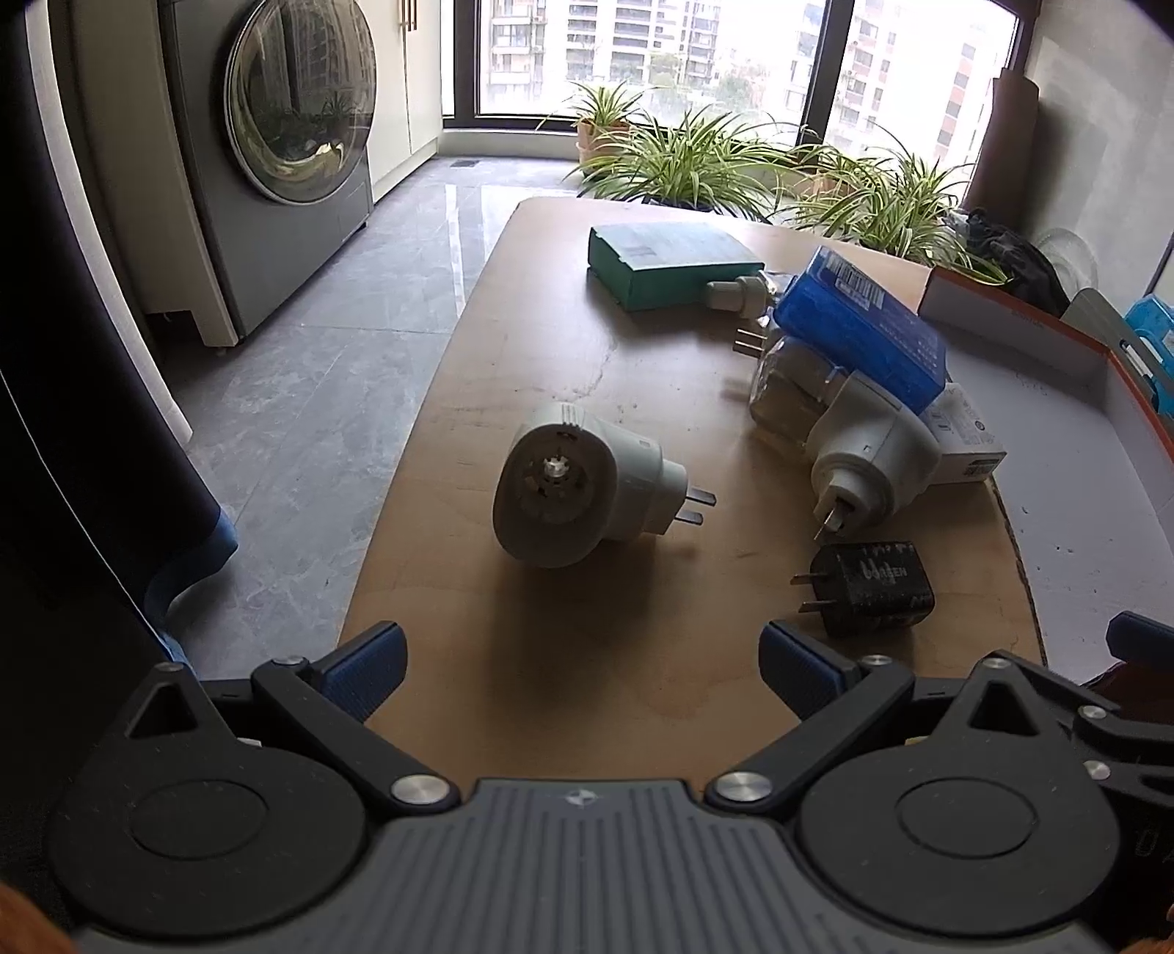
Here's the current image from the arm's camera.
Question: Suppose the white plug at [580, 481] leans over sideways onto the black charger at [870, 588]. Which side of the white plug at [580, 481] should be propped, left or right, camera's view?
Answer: Right

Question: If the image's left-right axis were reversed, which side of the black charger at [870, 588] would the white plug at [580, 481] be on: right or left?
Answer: Right

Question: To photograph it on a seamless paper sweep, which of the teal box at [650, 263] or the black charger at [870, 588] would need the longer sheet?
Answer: The teal box

